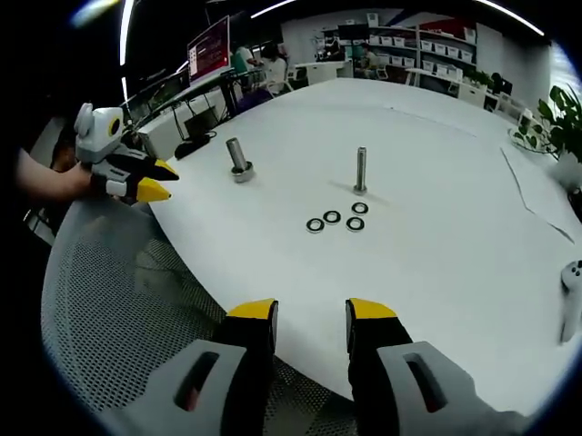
Input: how far away is the washers @ 336,219 from the thick stud @ 239,161
(a) 6.6 inches
(b) 11.9 inches
Output: a
Input: Which one is less deep in the scene, the washers @ 336,219 or the thick stud @ 239,161?
(a) the thick stud
(b) the washers
Output: b
Input: Along the viewing direction, how far away is the spot at pixel 363,59?
(a) 120.1 inches
(b) 66.0 inches
Output: a
Input: Depth-wise, how much farther is the spot at pixel 253,89 than the thin stud @ 361,172?
(a) 72.0 inches
(b) 181.8 inches
(c) 114.4 inches
(d) 45.3 inches
Output: a
Input: Between the spot at pixel 376,307 and the spot at pixel 356,262, which is at greater depth?
(a) the spot at pixel 376,307
(b) the spot at pixel 356,262
Output: b
Input: Out of the spot at pixel 202,103 and the spot at pixel 269,320, which is closer in?
(a) the spot at pixel 202,103
(b) the spot at pixel 269,320
Output: b
